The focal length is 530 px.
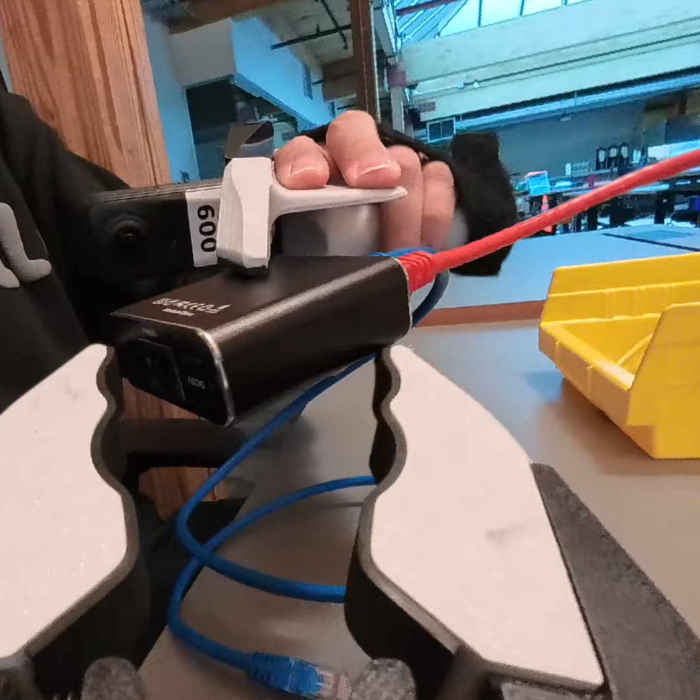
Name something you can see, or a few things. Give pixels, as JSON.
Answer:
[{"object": "red ethernet cord", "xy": [645, 183]}]

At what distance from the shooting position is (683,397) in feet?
1.181

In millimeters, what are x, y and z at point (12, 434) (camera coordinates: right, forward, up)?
(-61, 85, -15)

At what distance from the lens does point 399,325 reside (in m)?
0.138

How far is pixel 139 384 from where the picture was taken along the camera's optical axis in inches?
5.01

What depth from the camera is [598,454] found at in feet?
1.301

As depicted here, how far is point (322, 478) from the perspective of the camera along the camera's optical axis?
0.377m

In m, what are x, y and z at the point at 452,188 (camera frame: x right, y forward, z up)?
(0.040, 0.250, 0.068)

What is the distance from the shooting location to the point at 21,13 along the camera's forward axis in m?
0.758

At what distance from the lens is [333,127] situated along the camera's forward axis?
22.5 cm

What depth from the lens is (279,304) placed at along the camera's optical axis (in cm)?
11.7
